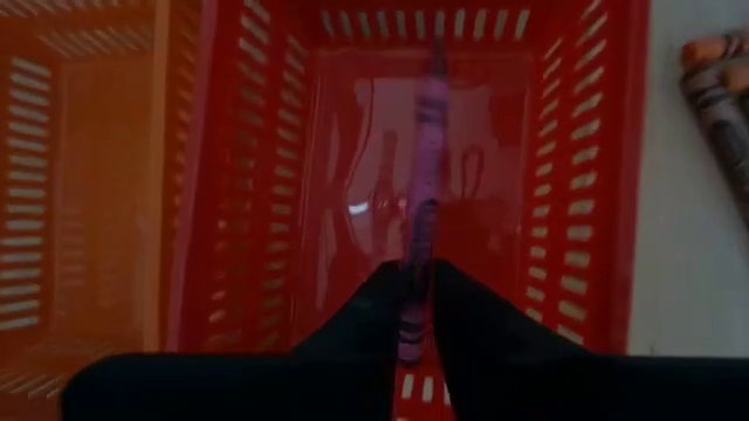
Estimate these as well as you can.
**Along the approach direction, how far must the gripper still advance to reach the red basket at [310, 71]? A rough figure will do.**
62 millimeters

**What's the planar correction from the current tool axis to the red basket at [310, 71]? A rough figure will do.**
left by 38 millimeters, up by 55 millimeters

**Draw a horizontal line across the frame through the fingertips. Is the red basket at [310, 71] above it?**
yes

